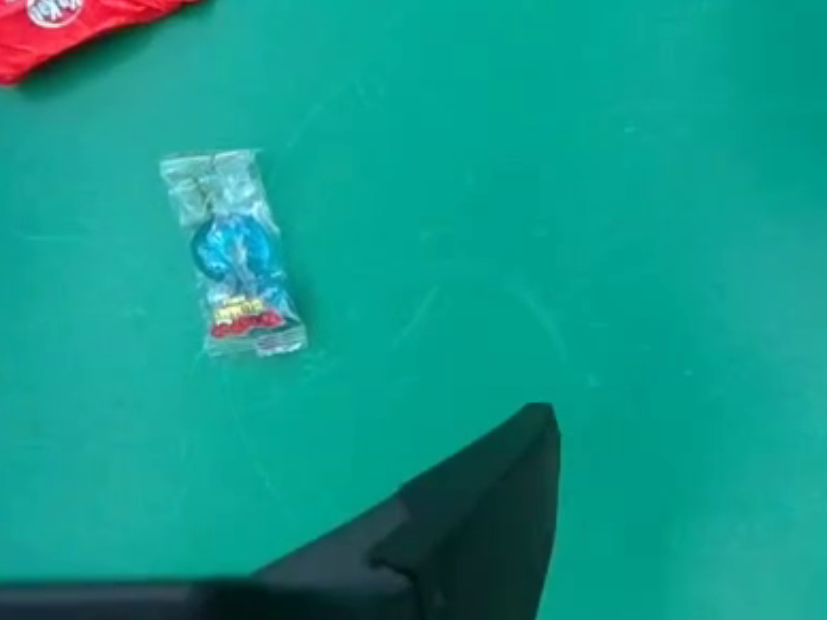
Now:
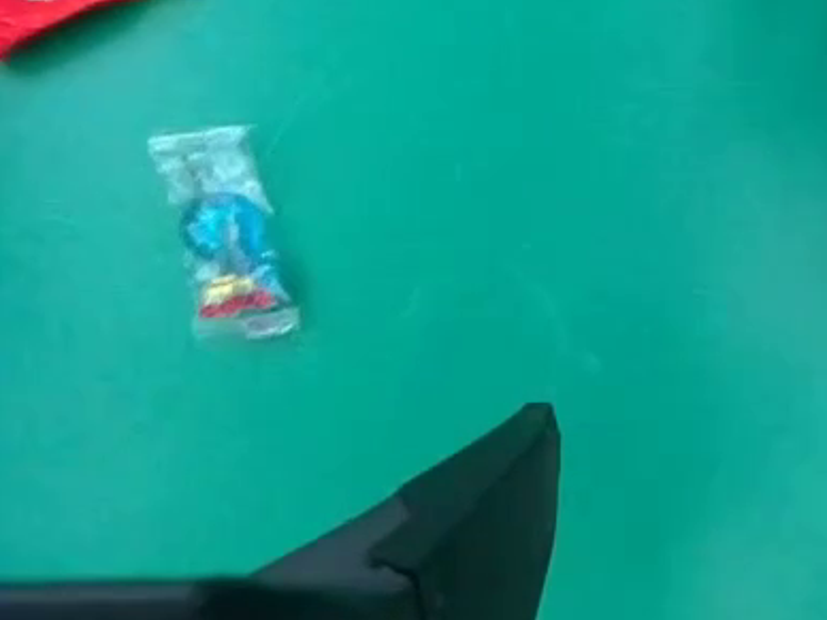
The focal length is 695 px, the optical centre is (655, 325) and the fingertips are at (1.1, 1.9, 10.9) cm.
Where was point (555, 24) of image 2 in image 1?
[556, 42]
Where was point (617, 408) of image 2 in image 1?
[615, 415]
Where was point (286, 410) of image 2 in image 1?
[295, 425]
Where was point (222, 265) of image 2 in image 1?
[232, 286]
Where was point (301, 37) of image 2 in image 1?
[306, 59]
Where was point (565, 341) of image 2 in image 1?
[565, 353]
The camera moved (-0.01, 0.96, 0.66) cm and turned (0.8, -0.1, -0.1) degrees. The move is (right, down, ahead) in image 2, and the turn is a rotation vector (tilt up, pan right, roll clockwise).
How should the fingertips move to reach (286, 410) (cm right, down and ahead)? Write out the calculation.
In image 1: (295, 425)
Lens distortion: small
With the camera's turn undone = (295, 425) rotated by (-0.8, 0.1, 0.1) degrees = (296, 434)
Parallax in y = 434 - 410 = 24 px
Pixels from centre = 434 - 325 = 109 px
Depth = (focal length * move down - pixels from centre * move ahead) / parallax = (695 * 0.96 - 109 * 0.66) / 24 = (667.2 - 71.94) / 24 = 595.26 / 24 = 24.8 cm
Right of the camera = (x - centre x) * depth / focal length = (286 - 655) * 24.8 / 695 = -13.2 cm
Down from the camera = (y - centre y) * depth / focal length = (410 - 325) * 24.8 / 695 = 3.0 cm
Offset = (right, down, depth) - fingertips = (-13.2, 3.0, 24.8) - (1.1, 1.9, 10.9) = (-14.3, 1.1, 13.9) cm
Between the fingers? no
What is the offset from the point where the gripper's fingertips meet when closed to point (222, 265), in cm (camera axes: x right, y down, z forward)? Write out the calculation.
In image 1: (232, 286)
Lens distortion: small
With the camera's turn undone = (232, 286) rotated by (-0.8, 0.1, 0.1) degrees = (234, 295)
Parallax in y = 295 - 265 = 30 px
Pixels from centre = 295 - 325 = -30 px
Depth = (focal length * move down - pixels from centre * move ahead) / parallax = (695 * 0.96 - (-30) * 0.66) / 30 = (667.2 - (-19.8)) / 30 = 687 / 30 = 22.9 cm
Right of the camera = (x - centre x) * depth / focal length = (222 - 655) * 22.9 / 695 = -14.3 cm
Down from the camera = (y - centre y) * depth / focal length = (265 - 325) * 22.9 / 695 = -2.0 cm
Offset = (right, down, depth) - fingertips = (-14.3, -2.0, 22.9) - (1.1, 1.9, 10.9) = (-15.4, -3.9, 12.0) cm
Between the fingers? no
